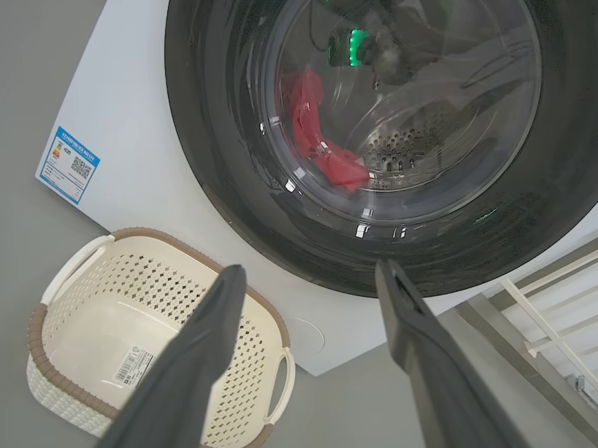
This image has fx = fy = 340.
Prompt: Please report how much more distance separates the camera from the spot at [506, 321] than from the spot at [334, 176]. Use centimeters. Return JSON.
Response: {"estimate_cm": 103.6}

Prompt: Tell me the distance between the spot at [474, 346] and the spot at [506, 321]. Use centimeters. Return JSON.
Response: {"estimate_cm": 35.2}

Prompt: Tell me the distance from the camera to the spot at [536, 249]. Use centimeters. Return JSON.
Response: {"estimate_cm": 36.4}

